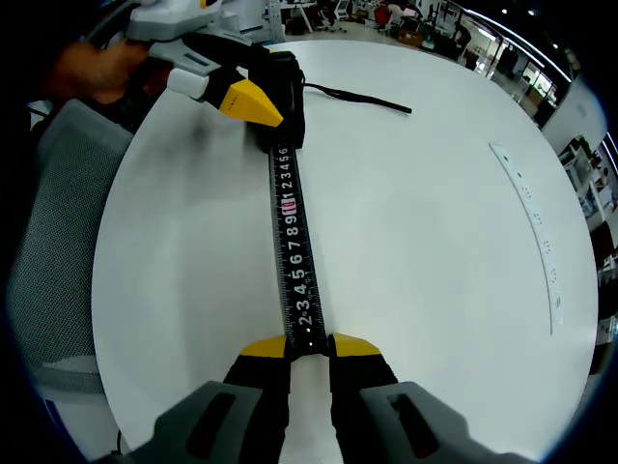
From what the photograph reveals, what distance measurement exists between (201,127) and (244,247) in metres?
0.186

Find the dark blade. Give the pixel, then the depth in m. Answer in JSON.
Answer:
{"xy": [294, 252], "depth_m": 0.127}

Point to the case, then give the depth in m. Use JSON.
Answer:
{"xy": [282, 92], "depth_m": 0.130}

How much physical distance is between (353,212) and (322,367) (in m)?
0.117

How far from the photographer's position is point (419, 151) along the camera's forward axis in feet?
0.594

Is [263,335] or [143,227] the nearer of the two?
[263,335]

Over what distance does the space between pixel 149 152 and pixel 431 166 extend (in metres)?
0.354

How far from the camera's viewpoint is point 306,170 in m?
0.171

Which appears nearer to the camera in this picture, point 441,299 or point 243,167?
point 441,299

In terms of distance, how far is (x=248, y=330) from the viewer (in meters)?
0.127

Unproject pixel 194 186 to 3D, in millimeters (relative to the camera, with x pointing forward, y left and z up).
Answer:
(171, 114, 51)

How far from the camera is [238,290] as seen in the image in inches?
5.38

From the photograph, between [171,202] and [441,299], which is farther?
[171,202]

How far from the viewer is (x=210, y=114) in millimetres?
216

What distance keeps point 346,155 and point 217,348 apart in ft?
0.638

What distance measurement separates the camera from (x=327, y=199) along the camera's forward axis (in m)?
0.161

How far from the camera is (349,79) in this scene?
23.8 centimetres

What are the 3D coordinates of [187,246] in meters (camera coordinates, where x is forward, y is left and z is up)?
(0.149, 0.104, -0.006)

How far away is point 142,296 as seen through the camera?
13.3cm
